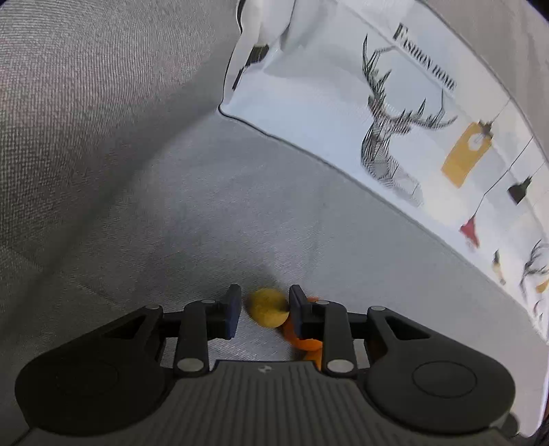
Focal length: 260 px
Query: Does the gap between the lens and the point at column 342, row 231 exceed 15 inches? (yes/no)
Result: No
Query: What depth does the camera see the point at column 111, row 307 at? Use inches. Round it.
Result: 6 inches
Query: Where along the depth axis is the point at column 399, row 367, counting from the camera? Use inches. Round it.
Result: 2 inches
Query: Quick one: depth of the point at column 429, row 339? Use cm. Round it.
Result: 6 centimeters
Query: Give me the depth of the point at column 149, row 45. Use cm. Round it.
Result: 8 centimeters
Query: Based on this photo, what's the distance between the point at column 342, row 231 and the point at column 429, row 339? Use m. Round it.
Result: 0.19 meters
